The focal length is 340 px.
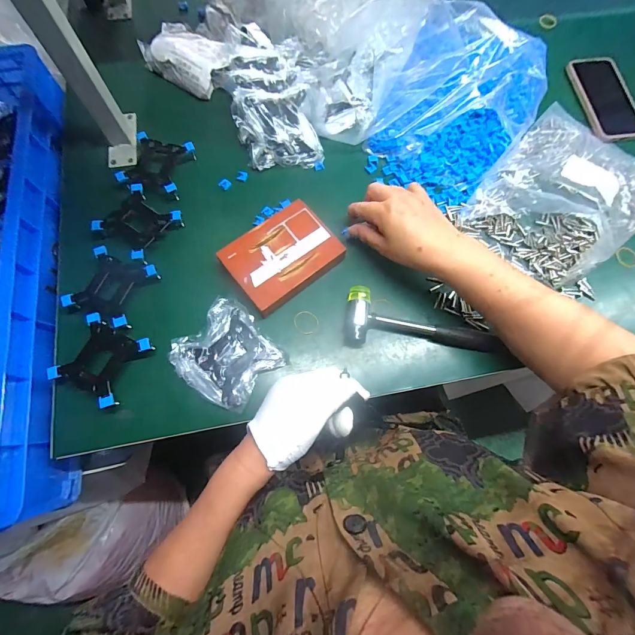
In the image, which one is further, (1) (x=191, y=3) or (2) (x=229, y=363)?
(1) (x=191, y=3)

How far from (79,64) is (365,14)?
42.8cm

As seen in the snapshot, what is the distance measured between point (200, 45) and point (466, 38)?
1.484 ft

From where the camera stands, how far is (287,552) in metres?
0.249

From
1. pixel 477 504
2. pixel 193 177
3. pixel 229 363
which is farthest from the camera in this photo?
pixel 193 177

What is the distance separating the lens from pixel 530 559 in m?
0.197

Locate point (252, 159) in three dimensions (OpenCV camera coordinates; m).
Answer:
(-0.097, -0.237, 0.506)

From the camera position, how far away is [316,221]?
456 millimetres

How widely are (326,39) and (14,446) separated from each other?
731 mm

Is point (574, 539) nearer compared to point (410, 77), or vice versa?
point (574, 539)

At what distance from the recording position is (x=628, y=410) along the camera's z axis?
0.268m

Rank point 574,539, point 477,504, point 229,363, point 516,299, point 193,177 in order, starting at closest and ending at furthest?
1. point 574,539
2. point 477,504
3. point 516,299
4. point 229,363
5. point 193,177

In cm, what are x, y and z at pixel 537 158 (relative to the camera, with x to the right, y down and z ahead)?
(33.1, -23.9, 51.0)

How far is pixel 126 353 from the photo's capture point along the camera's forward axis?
1.362 ft

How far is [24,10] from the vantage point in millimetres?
349

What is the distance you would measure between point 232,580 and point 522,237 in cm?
52.6

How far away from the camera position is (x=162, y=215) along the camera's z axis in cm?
46.9

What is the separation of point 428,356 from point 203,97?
535mm

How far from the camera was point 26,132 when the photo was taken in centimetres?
46.0

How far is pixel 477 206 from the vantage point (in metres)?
0.492

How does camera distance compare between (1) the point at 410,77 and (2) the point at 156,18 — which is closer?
(1) the point at 410,77

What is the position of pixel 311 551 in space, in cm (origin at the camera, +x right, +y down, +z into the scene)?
(-0.4, 16.6, 24.1)

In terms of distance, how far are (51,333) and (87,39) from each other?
0.527m
